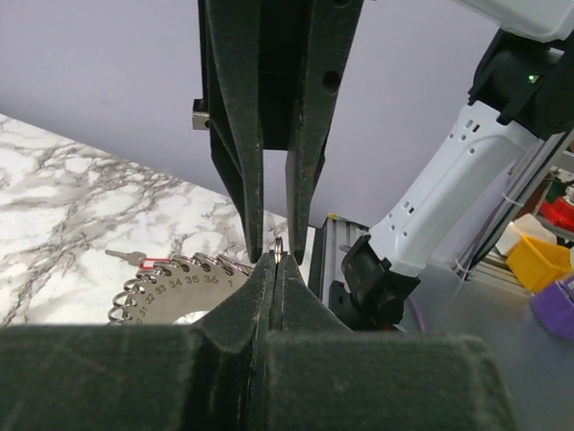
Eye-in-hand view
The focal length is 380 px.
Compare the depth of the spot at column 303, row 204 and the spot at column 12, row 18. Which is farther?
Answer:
The spot at column 12, row 18.
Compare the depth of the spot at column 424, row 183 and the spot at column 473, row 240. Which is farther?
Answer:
The spot at column 473, row 240.
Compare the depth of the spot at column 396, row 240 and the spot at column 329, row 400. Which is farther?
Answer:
The spot at column 396, row 240.
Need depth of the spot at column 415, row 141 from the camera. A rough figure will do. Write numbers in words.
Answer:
Six hundred eighty-four millimetres.
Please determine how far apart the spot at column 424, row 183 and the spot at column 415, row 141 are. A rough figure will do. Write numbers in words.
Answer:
Three hundred ten millimetres.
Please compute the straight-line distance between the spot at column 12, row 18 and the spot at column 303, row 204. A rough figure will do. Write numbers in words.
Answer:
Seven hundred seventy-seven millimetres.
